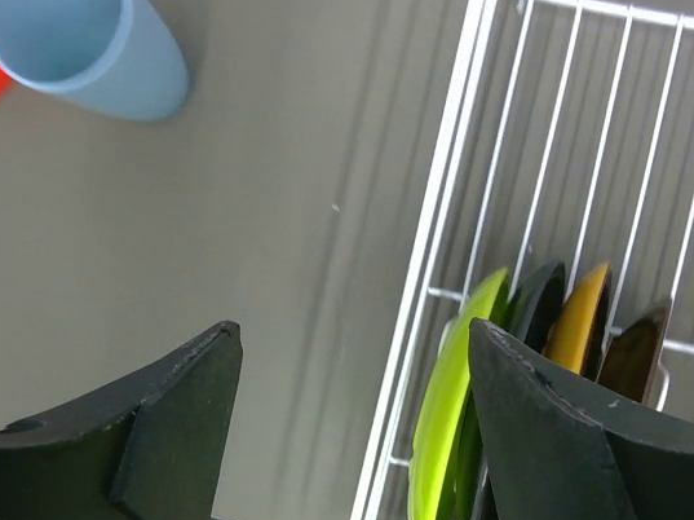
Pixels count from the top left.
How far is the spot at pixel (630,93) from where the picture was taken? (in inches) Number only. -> 12.7
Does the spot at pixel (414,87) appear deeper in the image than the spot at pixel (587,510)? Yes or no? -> yes
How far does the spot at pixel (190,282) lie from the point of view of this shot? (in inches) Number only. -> 13.7
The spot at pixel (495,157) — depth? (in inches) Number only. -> 13.0
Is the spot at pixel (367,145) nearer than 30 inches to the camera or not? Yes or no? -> yes
